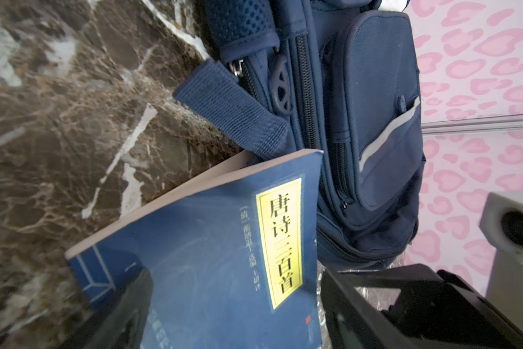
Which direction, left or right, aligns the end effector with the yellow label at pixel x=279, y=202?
right

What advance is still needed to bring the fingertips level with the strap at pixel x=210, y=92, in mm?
46 mm

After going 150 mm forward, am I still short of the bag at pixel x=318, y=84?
no

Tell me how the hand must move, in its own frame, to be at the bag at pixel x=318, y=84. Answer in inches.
right by 2.3 in / up by 2.5 in / forward by 3.4 in

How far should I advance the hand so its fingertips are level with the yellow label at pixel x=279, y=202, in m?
0.044 m

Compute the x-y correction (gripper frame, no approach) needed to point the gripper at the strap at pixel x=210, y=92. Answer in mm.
left by 10 mm / up by 66 mm

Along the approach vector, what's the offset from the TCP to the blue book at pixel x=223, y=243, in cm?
2.5 cm

